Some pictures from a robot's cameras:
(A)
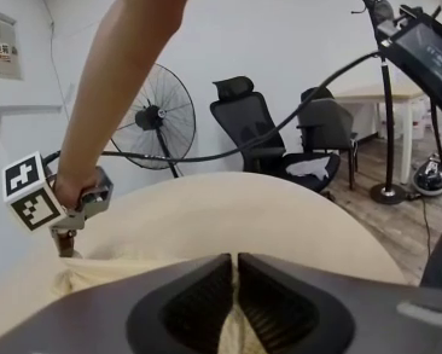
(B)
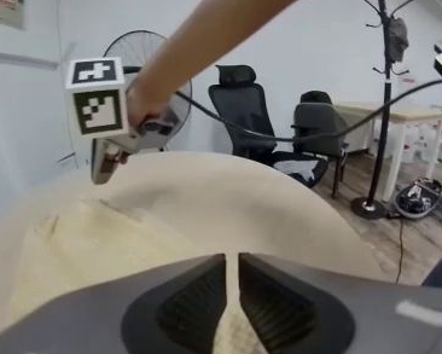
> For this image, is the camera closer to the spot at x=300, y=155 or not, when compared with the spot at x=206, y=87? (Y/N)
Y
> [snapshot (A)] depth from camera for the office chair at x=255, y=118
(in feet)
approximately 4.1 feet
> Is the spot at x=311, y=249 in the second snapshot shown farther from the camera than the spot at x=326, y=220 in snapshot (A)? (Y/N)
N
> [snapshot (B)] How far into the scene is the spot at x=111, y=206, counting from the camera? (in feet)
approximately 1.1 feet
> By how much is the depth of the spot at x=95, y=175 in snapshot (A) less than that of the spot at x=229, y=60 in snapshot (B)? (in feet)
3.7 feet
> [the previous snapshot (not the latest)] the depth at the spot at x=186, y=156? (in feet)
approximately 5.4 feet
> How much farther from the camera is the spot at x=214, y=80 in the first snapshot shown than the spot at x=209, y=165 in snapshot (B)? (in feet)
3.3 feet
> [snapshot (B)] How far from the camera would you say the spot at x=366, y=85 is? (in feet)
approximately 5.6 feet
